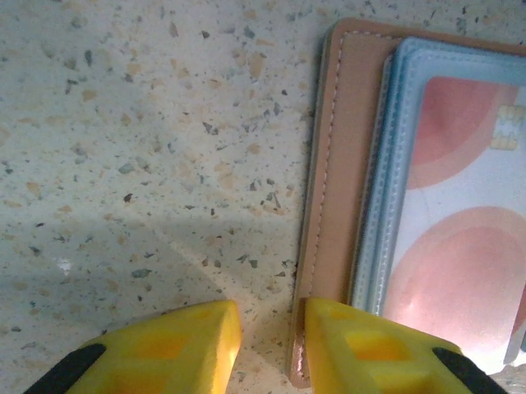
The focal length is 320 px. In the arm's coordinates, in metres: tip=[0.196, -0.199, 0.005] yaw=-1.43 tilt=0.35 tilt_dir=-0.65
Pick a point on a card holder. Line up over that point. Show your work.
Card holder: at (345, 165)
Going straight down, the gripper lands at: (267, 314)
Error right in the image ≈ 0.019 m
Error up in the image ≈ 0.044 m
Image right, in the arm's axes = (cos(yaw), sin(yaw)) = (cos(-1.43), sin(-1.43)) = (0.140, -0.990)
Image up, in the arm's axes = (-sin(yaw), cos(yaw)) = (0.990, 0.140)
Move = error right · image right + error up · image up = 0.019 · (0.140, -0.990) + 0.044 · (0.990, 0.140) = (0.046, -0.013) m
Goal = tip + move = (0.196, -0.199) + (0.046, -0.013) = (0.242, -0.212) m
Distance to move = √(0.046² + (-0.013)²) = 0.048 m
Lined up already (within 0.02 m)? 0.048 ≥ 0.02, so no
